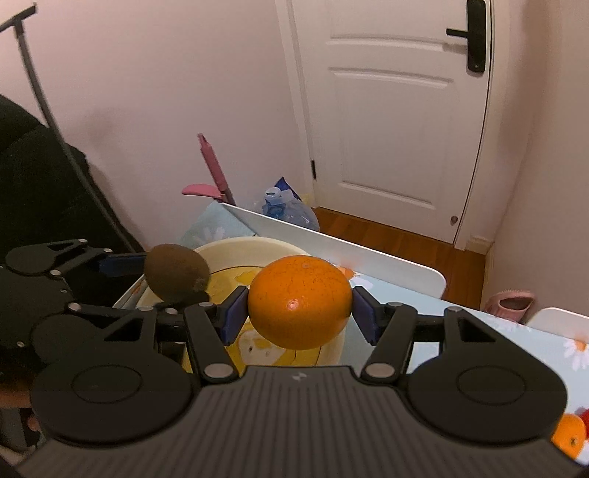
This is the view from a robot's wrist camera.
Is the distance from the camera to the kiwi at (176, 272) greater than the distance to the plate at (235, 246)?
No.
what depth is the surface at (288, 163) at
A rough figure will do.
50 inches.
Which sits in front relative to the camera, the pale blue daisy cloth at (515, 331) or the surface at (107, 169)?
The pale blue daisy cloth at (515, 331).
